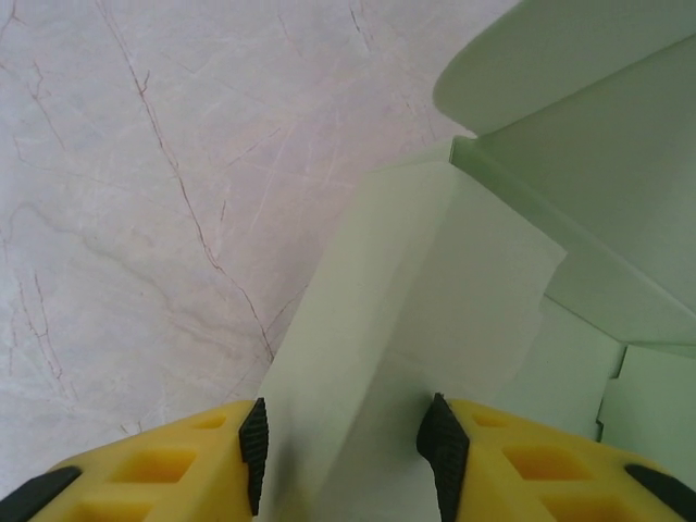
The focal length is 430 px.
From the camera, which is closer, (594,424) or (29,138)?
(29,138)

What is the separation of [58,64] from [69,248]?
56 millimetres

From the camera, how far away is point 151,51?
0.445 feet

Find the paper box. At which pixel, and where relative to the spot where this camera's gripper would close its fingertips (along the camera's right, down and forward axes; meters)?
(413, 294), offset (0.014, -0.028, -0.002)

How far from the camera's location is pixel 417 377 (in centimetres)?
9.2

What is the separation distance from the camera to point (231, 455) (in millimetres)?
68

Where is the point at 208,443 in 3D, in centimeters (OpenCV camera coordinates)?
(-2.3, 3.0, 7.1)

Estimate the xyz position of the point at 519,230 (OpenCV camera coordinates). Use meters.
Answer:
(0.042, -0.008, 0.101)

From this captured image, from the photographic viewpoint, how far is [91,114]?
13.0 centimetres

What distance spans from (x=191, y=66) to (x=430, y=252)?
10.4 cm

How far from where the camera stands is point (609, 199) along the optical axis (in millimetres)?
108

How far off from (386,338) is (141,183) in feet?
0.31

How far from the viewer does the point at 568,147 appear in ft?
0.32

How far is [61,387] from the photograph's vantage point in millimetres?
124

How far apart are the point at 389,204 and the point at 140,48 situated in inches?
3.81

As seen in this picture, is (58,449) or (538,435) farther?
(58,449)

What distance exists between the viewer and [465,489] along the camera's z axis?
2.67 inches

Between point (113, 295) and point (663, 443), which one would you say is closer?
point (113, 295)
